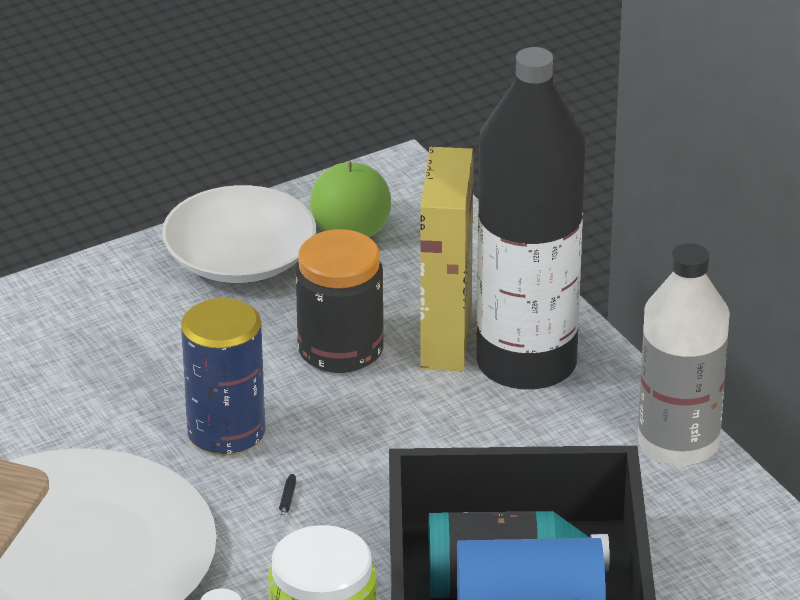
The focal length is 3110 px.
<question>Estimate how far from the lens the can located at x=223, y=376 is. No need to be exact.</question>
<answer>Approximately 2.6m.</answer>
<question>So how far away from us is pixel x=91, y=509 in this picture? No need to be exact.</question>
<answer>Approximately 2.6m.</answer>
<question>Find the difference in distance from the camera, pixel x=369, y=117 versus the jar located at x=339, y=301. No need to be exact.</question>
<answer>Approximately 1.7m.</answer>
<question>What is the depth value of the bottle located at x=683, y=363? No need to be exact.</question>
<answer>Approximately 2.5m.</answer>
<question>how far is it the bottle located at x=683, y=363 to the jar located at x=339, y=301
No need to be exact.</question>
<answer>Approximately 0.3m.</answer>
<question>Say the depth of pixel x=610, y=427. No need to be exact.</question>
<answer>Approximately 2.6m.</answer>
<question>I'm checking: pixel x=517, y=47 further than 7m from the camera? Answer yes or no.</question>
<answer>No.</answer>
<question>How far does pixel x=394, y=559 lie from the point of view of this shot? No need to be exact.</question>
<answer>Approximately 2.4m.</answer>
